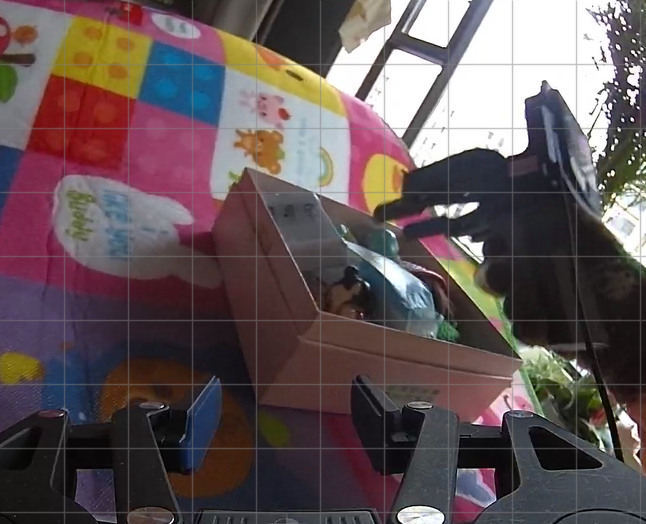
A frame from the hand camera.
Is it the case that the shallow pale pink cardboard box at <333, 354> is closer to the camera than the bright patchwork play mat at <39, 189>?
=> yes
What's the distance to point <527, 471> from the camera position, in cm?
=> Approximately 7.0 centimetres.
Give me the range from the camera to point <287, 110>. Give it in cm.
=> It's about 56.8 centimetres away.
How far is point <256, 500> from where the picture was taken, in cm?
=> The camera is 18.8 centimetres from point <256, 500>.
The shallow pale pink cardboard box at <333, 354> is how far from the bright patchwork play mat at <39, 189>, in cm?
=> Roughly 25.6 centimetres.
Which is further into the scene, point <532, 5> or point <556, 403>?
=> The farther one is point <532, 5>.
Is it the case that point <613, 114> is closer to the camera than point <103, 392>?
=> no
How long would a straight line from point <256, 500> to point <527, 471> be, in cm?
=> Close to 15.3 centimetres.
